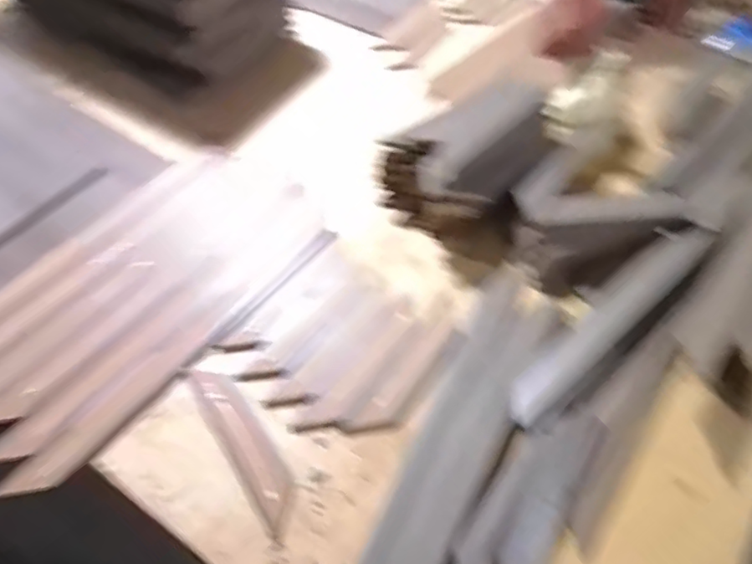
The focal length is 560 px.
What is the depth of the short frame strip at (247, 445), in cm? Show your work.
Edges: (188, 372), (282, 539)
True size ~ 21.4 cm
Size in pixels = sqrt((282 - 188)**2 + (539 - 372)**2) = 192 px
Depth = focal length * true size / size in pixels = 560 * 21.4 / 192 = 62.4 cm
